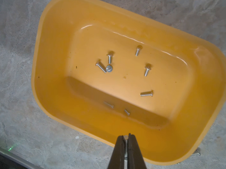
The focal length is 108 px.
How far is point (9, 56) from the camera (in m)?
0.23
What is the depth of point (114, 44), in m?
0.19
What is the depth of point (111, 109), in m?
0.22
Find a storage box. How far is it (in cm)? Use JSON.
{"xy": [51, 93], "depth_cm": 18.9}
